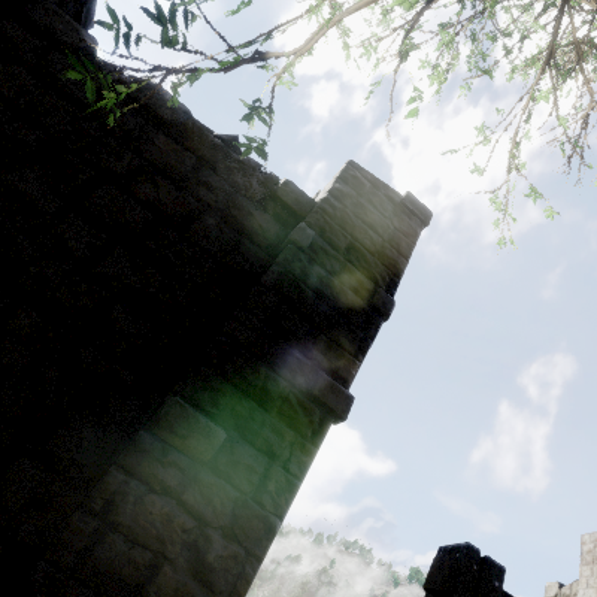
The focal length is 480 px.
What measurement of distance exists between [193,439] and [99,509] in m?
0.75

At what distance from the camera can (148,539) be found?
10.6ft

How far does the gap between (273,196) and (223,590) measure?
4003 mm

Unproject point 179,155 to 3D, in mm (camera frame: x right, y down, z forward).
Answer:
(-1251, -1512, 5282)

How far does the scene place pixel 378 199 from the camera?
236 inches

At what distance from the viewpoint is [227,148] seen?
5.70 metres

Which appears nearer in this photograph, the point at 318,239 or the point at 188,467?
the point at 188,467

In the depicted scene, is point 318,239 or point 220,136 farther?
point 220,136

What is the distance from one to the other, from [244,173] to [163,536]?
3.85 metres

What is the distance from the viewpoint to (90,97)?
5.26ft

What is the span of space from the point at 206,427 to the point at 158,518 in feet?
2.30

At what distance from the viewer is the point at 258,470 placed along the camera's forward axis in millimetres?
3771

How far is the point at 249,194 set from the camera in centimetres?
550

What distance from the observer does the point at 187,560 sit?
3.27 metres

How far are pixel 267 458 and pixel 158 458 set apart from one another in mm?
854

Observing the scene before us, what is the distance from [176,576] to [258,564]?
0.60 metres

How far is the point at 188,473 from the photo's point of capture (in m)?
3.53

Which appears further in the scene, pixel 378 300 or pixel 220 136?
pixel 220 136

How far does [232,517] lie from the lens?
3.53m

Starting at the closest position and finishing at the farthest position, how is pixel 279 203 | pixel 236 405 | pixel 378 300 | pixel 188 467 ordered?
pixel 188 467 → pixel 236 405 → pixel 378 300 → pixel 279 203

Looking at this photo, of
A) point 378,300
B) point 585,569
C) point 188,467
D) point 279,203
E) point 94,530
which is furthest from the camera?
point 585,569

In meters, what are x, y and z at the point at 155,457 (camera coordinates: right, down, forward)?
(-1.02, 1.15, 3.48)

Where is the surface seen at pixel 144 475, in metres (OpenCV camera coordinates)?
(-1.08, 1.25, 3.39)
